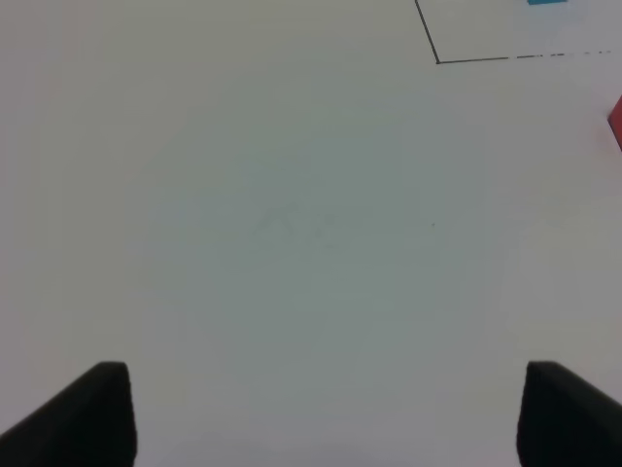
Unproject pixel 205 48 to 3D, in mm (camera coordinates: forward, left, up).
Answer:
(508, 95, 162)

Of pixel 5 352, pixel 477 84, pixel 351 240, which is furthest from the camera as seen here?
pixel 477 84

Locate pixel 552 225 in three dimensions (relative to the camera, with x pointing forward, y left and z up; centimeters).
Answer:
(40.5, -16.1, 0.8)

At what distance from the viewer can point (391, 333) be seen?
0.35 m

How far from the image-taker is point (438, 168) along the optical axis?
433 mm

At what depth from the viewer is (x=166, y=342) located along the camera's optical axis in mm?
343

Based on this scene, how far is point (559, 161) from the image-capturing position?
0.44 m

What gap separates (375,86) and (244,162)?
13.4cm

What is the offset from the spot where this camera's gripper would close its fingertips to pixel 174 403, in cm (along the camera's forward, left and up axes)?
(19.9, 8.1, -6.0)

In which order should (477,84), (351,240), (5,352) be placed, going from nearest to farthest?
(5,352) < (351,240) < (477,84)

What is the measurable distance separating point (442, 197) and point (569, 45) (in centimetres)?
22.2

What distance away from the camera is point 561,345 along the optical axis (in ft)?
1.16

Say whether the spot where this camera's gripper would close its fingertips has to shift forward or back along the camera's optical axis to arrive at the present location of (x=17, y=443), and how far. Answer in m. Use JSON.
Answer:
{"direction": "back", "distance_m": 0.031}

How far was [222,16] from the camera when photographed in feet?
1.76

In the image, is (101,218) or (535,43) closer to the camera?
(101,218)

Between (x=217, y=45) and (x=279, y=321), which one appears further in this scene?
(x=217, y=45)

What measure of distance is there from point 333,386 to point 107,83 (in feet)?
1.01

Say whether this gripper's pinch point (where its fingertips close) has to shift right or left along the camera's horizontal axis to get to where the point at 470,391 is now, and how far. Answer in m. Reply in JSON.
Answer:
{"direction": "right", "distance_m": 0.083}

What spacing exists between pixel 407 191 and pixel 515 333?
0.12 m

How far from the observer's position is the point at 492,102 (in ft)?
1.56

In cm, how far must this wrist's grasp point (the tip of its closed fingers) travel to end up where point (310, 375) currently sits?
21.7

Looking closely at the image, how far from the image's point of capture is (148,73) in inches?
19.10

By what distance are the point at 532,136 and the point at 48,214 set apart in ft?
1.16

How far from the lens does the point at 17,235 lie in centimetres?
38.4

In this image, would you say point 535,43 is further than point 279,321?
Yes

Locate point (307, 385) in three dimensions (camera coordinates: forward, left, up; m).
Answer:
(0.331, 0.005, -0.083)
